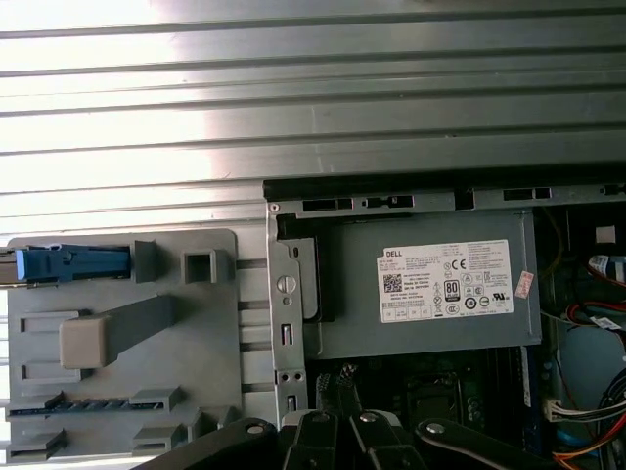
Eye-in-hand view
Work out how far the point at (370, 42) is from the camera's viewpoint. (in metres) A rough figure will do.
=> The point at (370, 42) sits about 0.38 m away.
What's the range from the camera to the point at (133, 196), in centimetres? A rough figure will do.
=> It's roughly 37 cm from the lens.
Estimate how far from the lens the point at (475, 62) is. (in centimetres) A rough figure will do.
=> Somewhere near 38 cm.
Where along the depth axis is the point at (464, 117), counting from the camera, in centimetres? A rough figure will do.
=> About 38 cm from the camera.
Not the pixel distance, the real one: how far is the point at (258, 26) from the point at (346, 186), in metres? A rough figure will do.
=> Straight line: 0.26 m.
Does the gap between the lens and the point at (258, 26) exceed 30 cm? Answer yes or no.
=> yes
